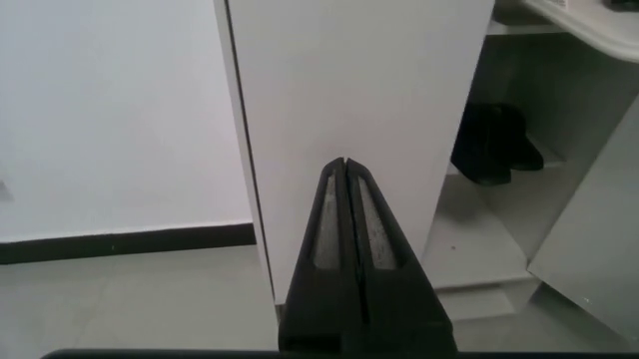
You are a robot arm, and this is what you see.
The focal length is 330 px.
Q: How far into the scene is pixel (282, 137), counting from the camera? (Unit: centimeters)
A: Roughly 34.7 centimeters.
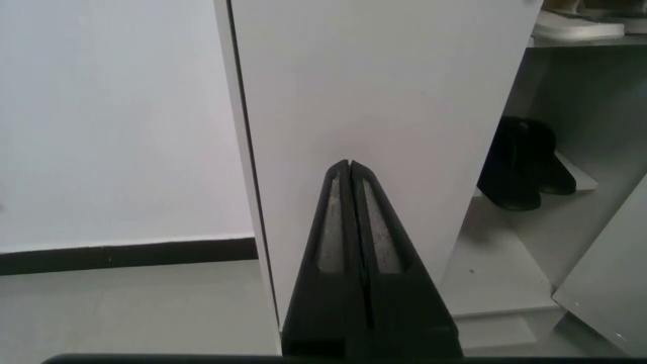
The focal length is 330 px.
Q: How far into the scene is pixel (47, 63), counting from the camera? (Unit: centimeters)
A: Roughly 50.4 centimeters.
